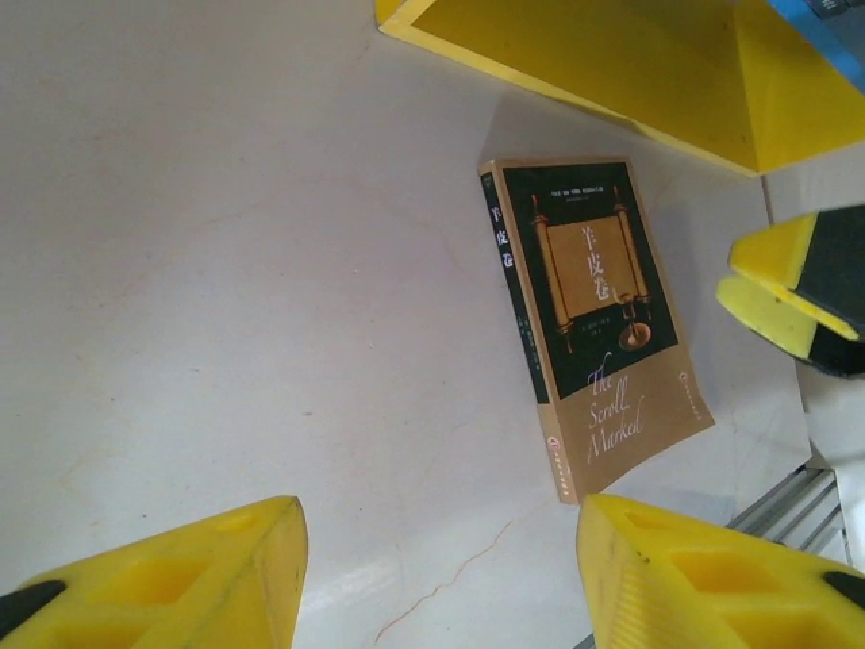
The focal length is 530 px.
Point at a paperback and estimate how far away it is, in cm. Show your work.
Position in the image: (595, 318)
Edges: (558, 158), (637, 464)
Size in pixels = √((637 − 558)² + (464 − 158)²) = 316 px
Physical size ≈ 20.7 cm
Distance from the camera = focal length × physical size ÷ size in pixels = 530 × 20.7 ÷ 316 = 34.7 cm
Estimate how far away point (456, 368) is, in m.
0.283
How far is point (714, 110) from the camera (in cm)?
53.0
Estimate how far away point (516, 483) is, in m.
0.301
